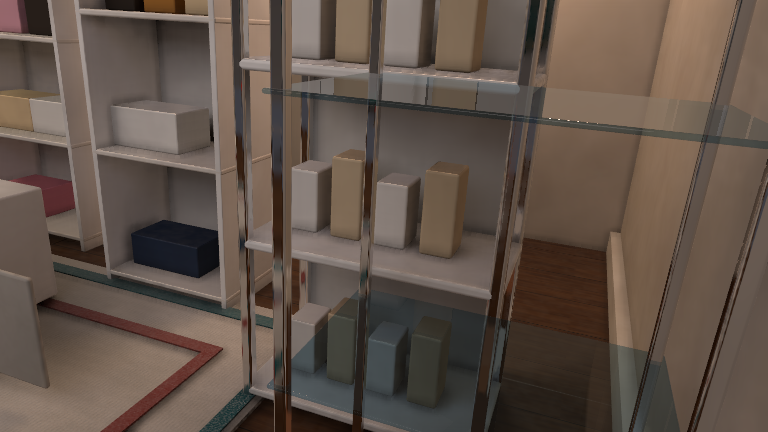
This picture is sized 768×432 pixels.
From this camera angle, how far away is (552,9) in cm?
136.1

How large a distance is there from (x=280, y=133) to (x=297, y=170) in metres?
0.750

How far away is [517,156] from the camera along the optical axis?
1154 millimetres

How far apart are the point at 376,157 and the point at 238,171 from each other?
1.529 ft

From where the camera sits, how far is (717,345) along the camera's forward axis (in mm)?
641

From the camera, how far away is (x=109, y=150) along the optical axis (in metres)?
2.105

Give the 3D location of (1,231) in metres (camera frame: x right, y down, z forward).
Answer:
(-1.292, 0.052, 1.847)

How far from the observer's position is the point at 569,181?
294.2 centimetres

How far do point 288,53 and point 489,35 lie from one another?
869 mm

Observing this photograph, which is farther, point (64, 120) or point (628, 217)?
point (628, 217)

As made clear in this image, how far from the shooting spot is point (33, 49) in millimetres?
2830

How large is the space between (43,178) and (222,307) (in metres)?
1.539

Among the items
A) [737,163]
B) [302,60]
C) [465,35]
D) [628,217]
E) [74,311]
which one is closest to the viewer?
[737,163]

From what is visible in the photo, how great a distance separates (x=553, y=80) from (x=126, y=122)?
203.0 cm

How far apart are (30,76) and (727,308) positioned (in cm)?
331.3

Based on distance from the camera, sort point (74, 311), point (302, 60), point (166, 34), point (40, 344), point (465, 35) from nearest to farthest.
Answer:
point (465, 35), point (302, 60), point (40, 344), point (74, 311), point (166, 34)

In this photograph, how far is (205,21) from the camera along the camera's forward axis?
177.8cm

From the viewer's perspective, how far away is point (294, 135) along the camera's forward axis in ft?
11.322

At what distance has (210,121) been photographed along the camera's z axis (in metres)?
2.333

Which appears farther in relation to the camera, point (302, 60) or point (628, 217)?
point (628, 217)

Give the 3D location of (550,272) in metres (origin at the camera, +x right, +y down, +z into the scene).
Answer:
(0.817, 0.277, 2.681)

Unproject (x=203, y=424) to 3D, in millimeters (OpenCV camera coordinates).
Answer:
(-504, 582, 1526)

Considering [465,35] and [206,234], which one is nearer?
[465,35]
